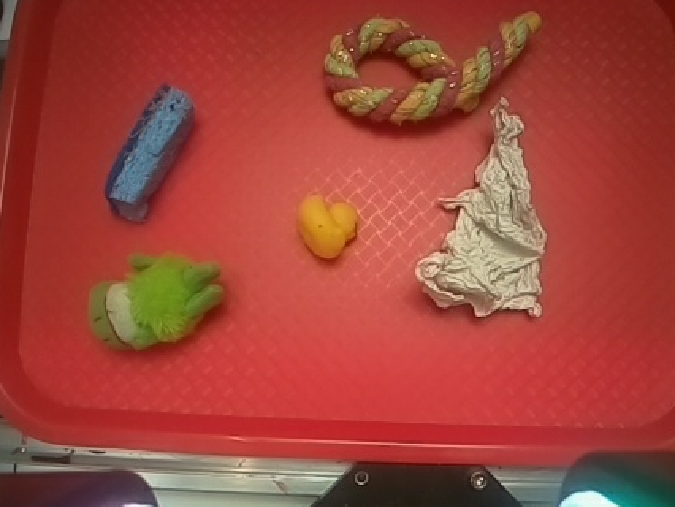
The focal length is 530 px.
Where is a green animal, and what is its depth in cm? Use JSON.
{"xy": [170, 292], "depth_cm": 25.6}
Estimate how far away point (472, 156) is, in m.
0.294
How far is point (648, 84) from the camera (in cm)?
29.9
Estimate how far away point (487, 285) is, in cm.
27.5
